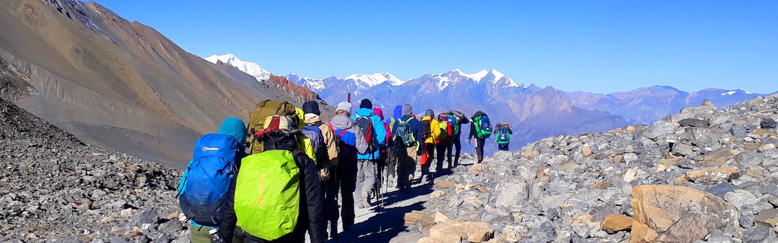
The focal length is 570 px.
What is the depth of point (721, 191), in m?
5.98
